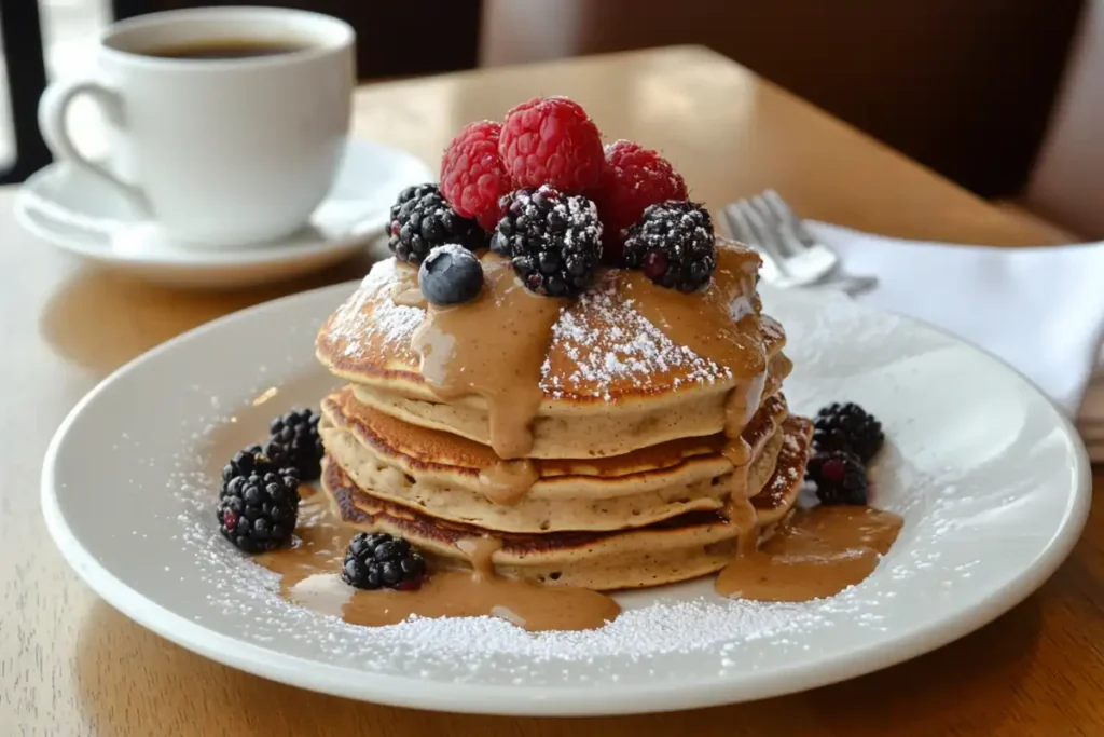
From the viewpoint of this photo, the blackberry near (550, 240) is 0.404 m away.
The raspberry near (632, 191) has a width of 0.021 m.
In the real world, the longest dimension of the pancake near (580, 547) is about 0.104 m.
A grasp on the white coffee cup requires a jaw opening of about 0.102 m.
The real-world width of the silver fork is close to 0.023 m.
The pancake near (580, 547) and the blackberry near (550, 240) sit about 0.071 m from each other.
Of the raspberry near (632, 191) and the silver fork, the camera is closer to the raspberry.
